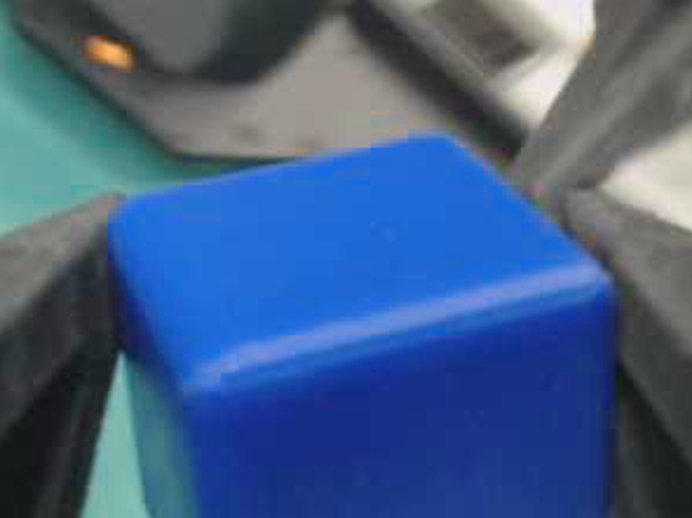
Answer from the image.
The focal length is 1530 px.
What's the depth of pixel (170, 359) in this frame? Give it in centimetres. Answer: 13.0 centimetres
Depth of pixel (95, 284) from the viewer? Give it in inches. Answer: 5.6 inches
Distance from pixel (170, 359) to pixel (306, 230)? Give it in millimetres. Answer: 23 millimetres
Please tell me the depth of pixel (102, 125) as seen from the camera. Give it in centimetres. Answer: 60.6 centimetres
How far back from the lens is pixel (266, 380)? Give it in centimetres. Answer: 12.7 centimetres
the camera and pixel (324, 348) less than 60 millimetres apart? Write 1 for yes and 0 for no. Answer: 0
